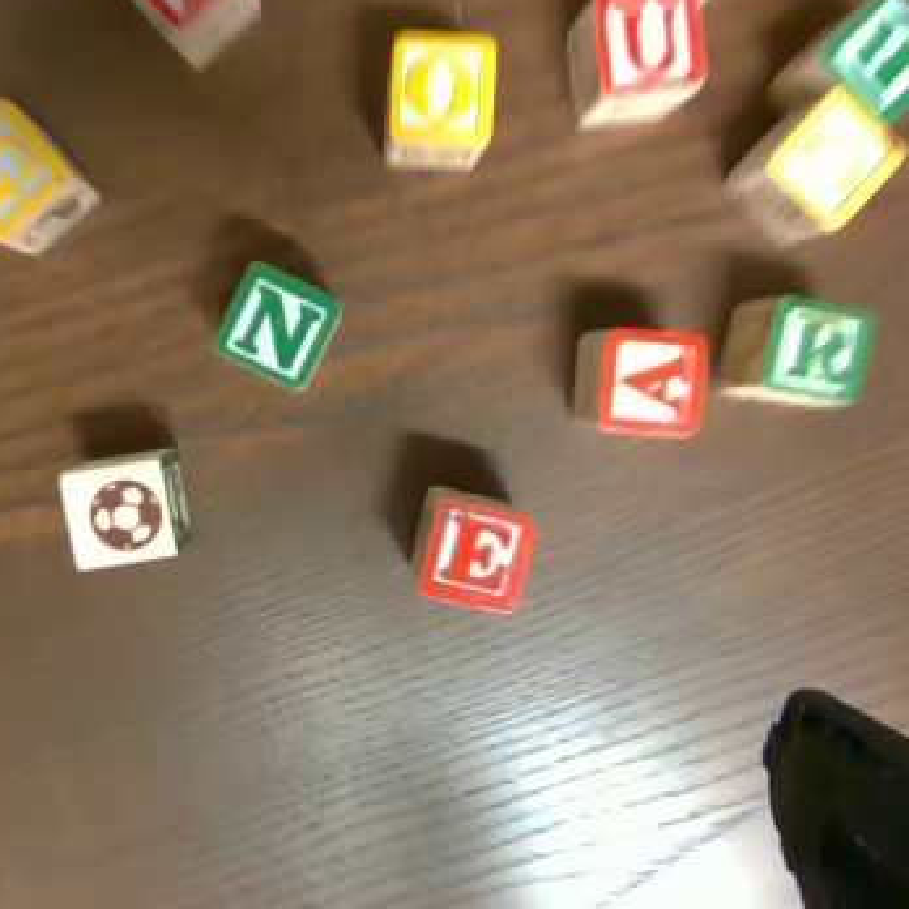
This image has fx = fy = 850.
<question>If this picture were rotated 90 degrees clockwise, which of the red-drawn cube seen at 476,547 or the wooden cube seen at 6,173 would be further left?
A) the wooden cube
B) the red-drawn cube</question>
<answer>B)</answer>
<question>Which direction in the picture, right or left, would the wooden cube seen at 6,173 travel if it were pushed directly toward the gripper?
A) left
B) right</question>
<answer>B)</answer>
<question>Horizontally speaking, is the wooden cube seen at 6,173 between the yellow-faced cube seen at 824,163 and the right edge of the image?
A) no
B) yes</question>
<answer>A)</answer>
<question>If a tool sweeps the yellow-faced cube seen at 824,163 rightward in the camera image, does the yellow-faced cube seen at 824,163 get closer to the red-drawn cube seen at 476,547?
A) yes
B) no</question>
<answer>B)</answer>
